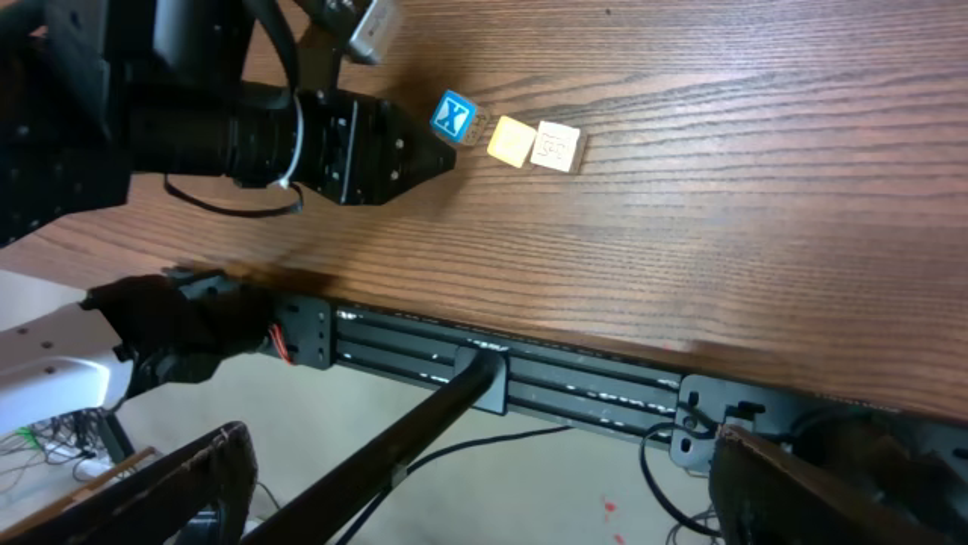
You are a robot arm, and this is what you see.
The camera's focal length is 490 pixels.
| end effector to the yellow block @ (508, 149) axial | 29.3cm |
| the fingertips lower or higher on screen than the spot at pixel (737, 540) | higher |
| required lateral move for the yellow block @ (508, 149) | right |
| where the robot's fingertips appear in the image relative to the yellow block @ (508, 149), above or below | below |
